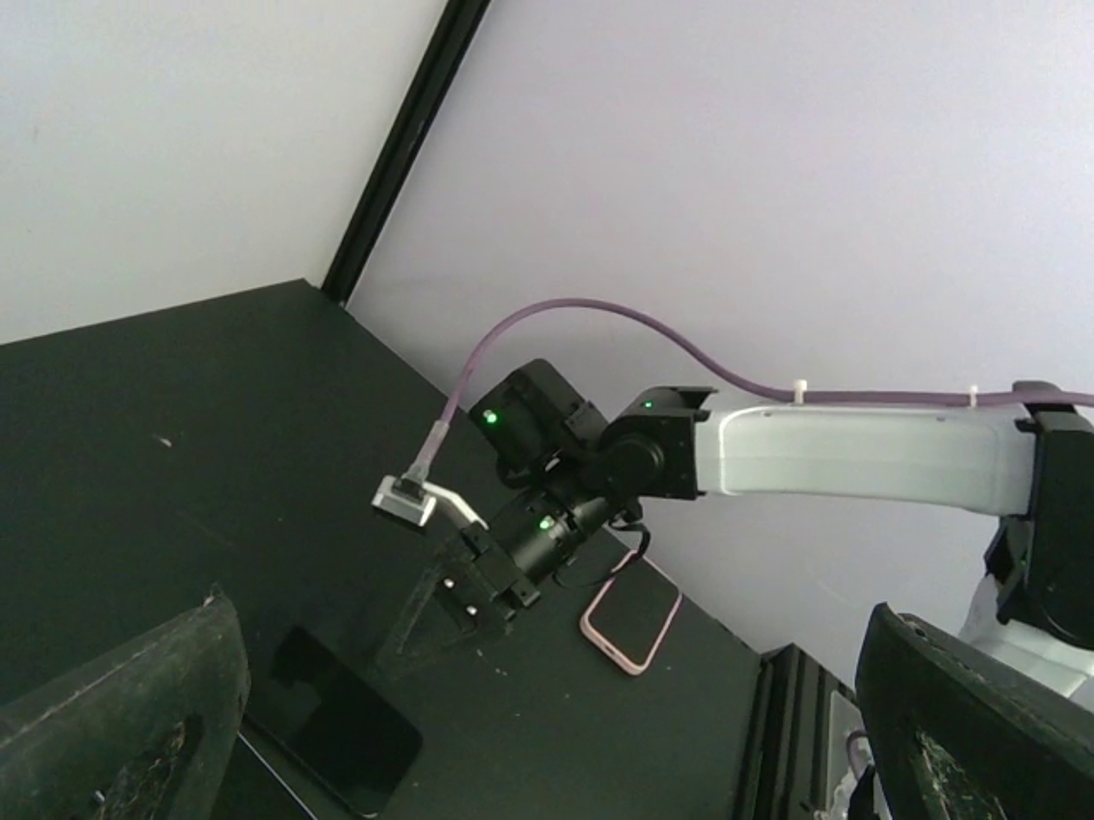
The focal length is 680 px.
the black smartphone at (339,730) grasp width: 7 cm
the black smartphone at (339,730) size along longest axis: 11 cm
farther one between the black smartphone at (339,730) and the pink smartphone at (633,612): the pink smartphone
